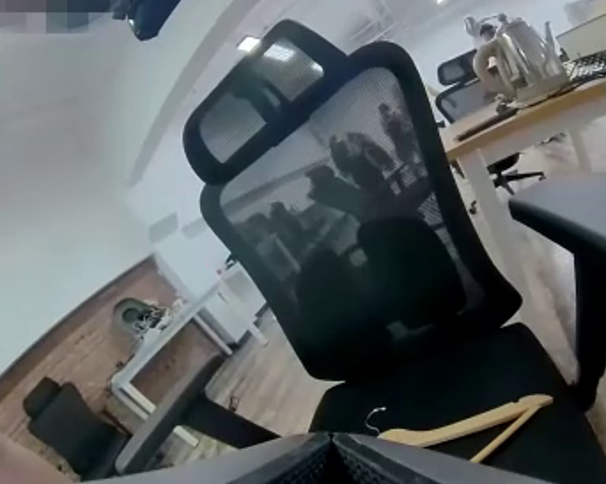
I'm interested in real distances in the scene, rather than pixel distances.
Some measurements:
Length of the straight line joining pixel x=132, y=201 and pixel x=158, y=178? Tell me briefly.
Just about 0.55 m.

What's the z-distance of pixel x=309, y=396 from the camera? Tell me briefly.
1.33 m from the camera.

distance from camera to pixel x=569, y=424? Answer in a sentence.
The camera is 0.18 m from pixel x=569, y=424.

